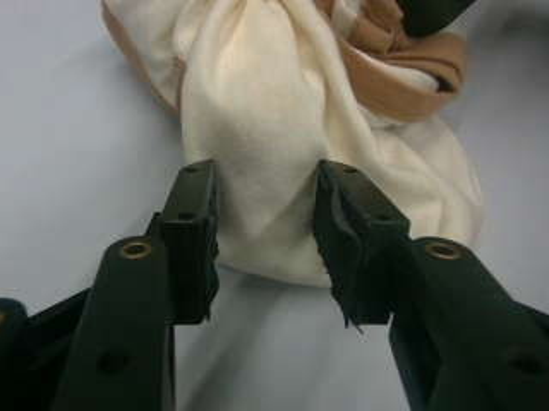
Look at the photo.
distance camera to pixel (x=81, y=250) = 4.4 inches
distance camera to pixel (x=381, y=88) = 4.7 inches
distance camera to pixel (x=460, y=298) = 2.3 inches
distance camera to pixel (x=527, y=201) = 6.3 inches
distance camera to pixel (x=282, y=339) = 4.5 inches
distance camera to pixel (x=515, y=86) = 7.6 inches
